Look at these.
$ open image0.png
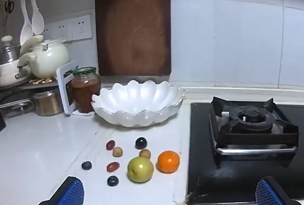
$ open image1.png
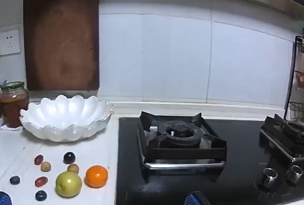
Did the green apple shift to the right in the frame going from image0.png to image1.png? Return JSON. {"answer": "no"}
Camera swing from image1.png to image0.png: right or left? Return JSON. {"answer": "left"}
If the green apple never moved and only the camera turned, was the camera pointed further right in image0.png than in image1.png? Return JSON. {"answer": "no"}
